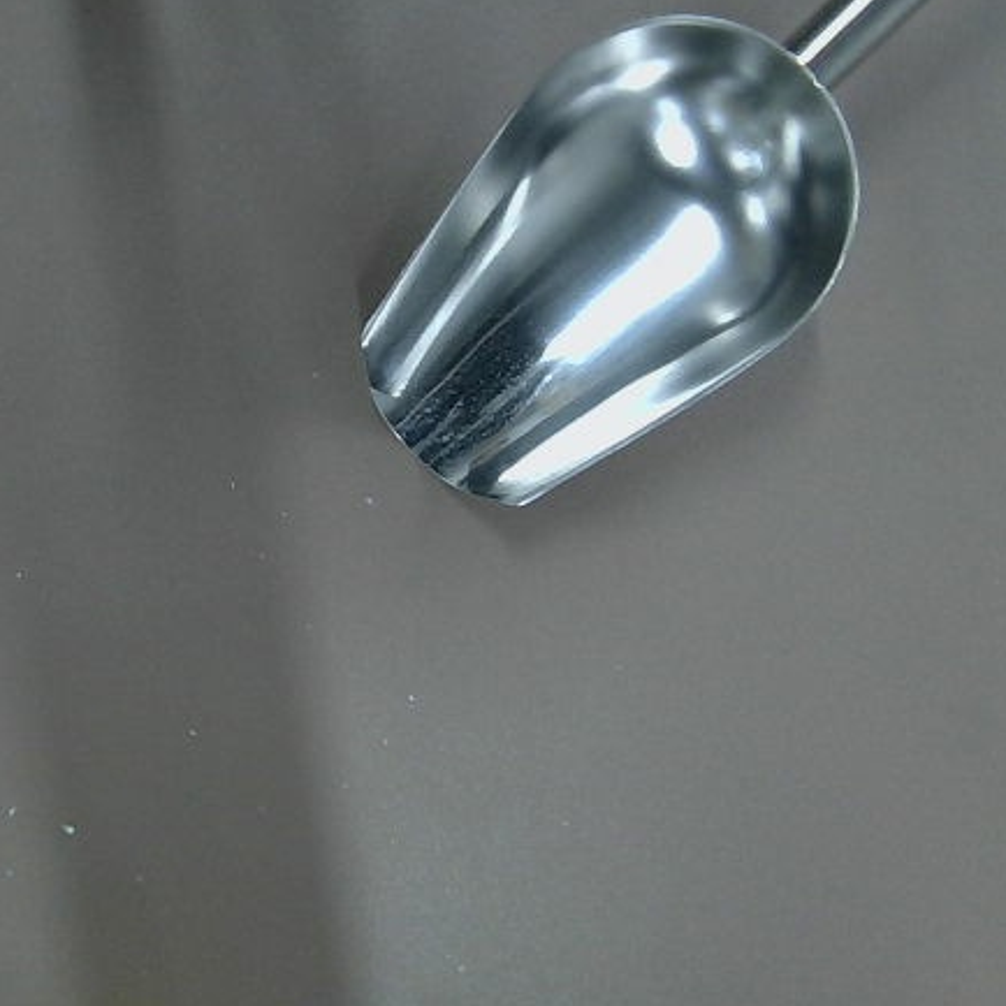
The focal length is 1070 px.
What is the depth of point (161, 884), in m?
0.342
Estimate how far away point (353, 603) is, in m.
0.337
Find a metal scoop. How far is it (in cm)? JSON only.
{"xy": [617, 256], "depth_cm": 30.7}
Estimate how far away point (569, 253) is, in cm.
30.8
